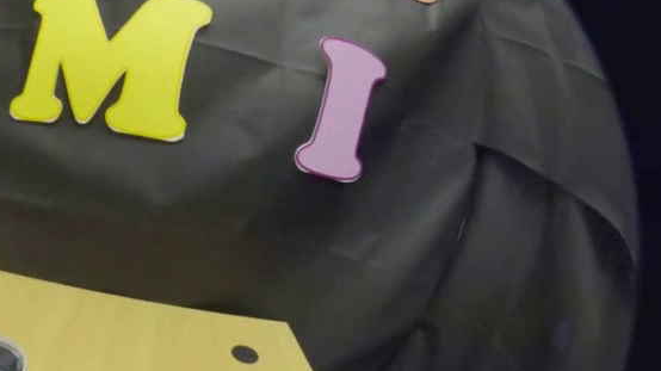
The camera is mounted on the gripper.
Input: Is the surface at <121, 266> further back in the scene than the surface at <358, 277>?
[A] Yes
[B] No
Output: [B] No
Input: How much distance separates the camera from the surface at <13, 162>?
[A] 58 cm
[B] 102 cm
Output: [A] 58 cm
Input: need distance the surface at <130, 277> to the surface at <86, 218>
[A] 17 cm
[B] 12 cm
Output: [A] 17 cm
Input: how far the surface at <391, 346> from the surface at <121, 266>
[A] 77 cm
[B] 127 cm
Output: [A] 77 cm
